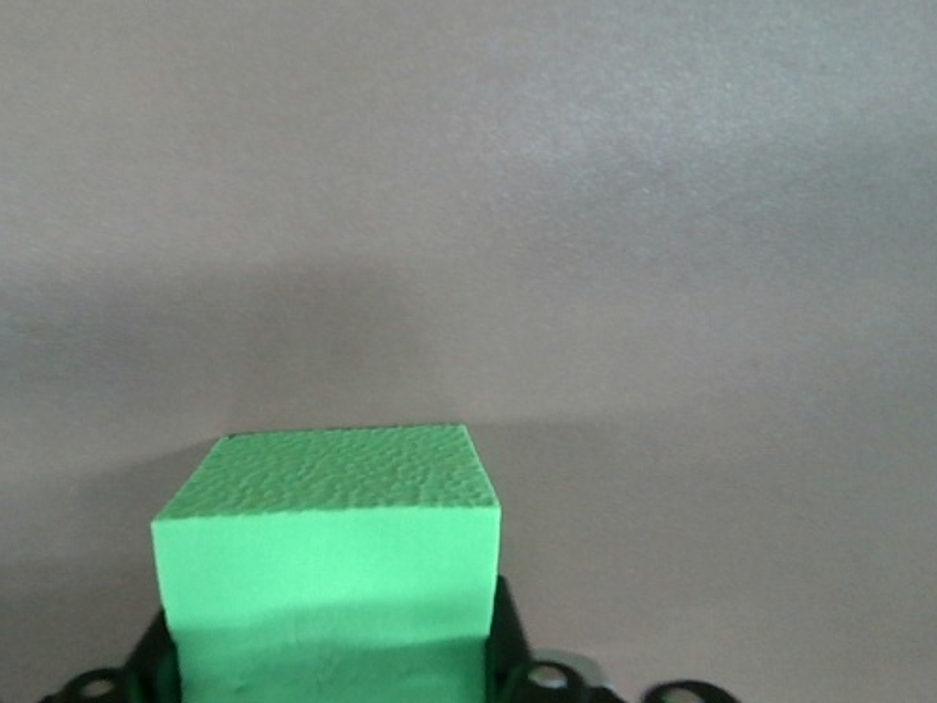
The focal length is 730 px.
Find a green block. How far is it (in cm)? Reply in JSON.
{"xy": [328, 558], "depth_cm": 12.5}
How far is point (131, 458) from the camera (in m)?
0.182
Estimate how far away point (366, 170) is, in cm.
17.3
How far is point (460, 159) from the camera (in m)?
0.172
